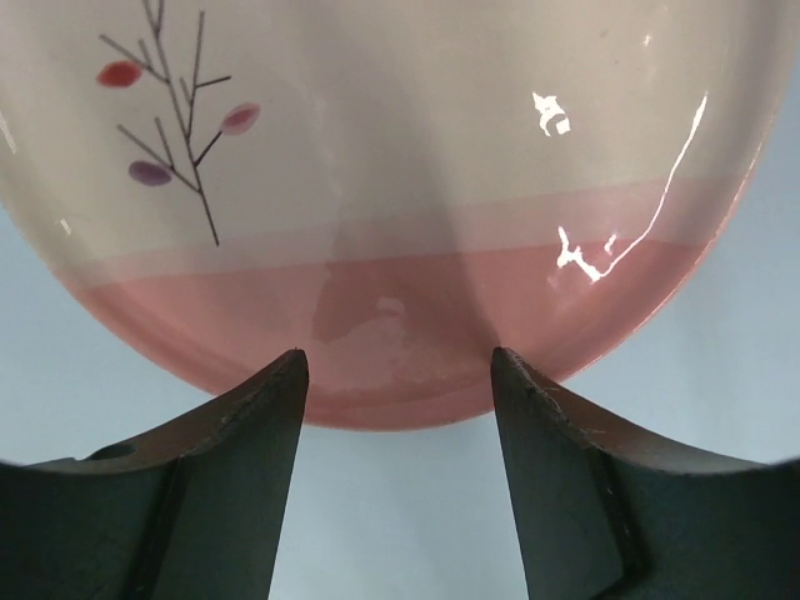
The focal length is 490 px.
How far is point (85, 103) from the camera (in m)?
0.151
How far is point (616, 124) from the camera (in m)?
0.127
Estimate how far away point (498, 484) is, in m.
0.187
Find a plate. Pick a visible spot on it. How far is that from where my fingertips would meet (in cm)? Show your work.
Where the fingertips would meet: at (398, 362), depth ≈ 14.9 cm
Plate: at (393, 188), depth ≈ 14.2 cm
Ahead = object depth - fingertip depth = 14.2 - 14.9 = -0.7 cm
Right of the fingertips ≈ -0.1 cm
Down from the fingertips ≈ -5.1 cm
Distance = sqrt(ahead^2 + right^2 + down^2) = sqrt((-0.7)^2 + (-0.1)^2 + (-5.1)^2) = 5.1 cm
